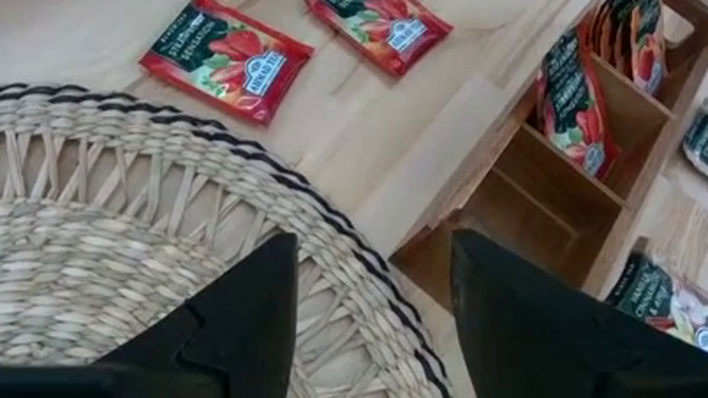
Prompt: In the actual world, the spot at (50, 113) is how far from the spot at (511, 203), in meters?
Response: 0.238 m.

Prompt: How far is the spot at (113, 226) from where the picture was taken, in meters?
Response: 0.248 m.

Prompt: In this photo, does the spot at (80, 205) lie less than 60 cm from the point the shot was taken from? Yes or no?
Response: Yes.

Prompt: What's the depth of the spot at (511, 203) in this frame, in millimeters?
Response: 313 mm.

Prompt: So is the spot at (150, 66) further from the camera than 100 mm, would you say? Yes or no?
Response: Yes.

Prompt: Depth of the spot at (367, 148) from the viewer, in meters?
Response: 0.311 m.

